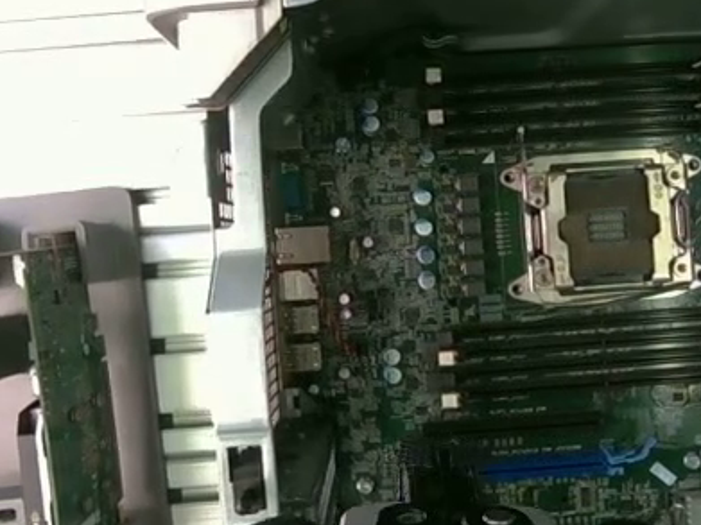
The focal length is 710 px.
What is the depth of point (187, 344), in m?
0.370
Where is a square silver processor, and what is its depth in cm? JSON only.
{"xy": [606, 212], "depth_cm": 35.3}
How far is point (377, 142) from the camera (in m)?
0.355
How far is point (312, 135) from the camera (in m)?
0.355
